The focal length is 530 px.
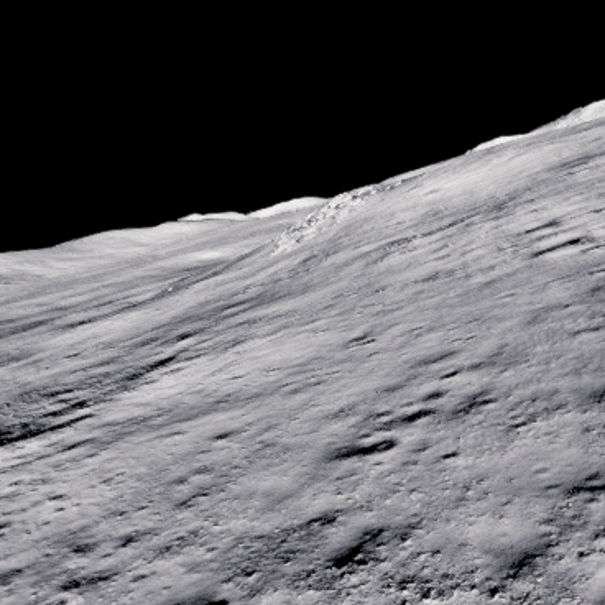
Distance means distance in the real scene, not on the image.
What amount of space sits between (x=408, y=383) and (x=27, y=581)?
8.93 metres

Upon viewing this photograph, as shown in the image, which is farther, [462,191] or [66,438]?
[462,191]

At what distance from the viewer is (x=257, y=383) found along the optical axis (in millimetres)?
16083

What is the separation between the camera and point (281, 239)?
44471 mm

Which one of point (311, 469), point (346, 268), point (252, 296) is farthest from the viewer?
point (252, 296)

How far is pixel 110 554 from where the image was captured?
31.5 feet

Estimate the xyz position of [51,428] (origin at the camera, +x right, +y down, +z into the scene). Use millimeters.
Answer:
(-9037, 4545, 17922)

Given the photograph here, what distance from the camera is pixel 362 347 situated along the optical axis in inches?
630

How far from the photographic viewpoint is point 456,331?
14774 millimetres

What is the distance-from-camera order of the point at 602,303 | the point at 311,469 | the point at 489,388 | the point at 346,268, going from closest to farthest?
1. the point at 311,469
2. the point at 489,388
3. the point at 602,303
4. the point at 346,268

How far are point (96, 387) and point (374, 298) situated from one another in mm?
12308

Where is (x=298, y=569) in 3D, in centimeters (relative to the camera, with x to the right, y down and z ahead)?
(-12, 390, 793)

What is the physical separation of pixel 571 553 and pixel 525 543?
506 millimetres

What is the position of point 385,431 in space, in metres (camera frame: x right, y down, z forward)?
(1.58, 2.59, 11.09)

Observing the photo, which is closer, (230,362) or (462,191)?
(230,362)

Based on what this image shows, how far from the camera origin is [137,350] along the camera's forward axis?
1032 inches

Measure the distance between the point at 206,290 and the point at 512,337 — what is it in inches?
1070

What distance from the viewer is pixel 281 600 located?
24.4ft

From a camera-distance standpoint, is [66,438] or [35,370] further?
[35,370]

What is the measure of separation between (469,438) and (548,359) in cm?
301

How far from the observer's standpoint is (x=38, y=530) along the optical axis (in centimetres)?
1117

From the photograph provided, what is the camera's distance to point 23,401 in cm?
2283

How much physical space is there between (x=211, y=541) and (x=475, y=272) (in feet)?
43.7
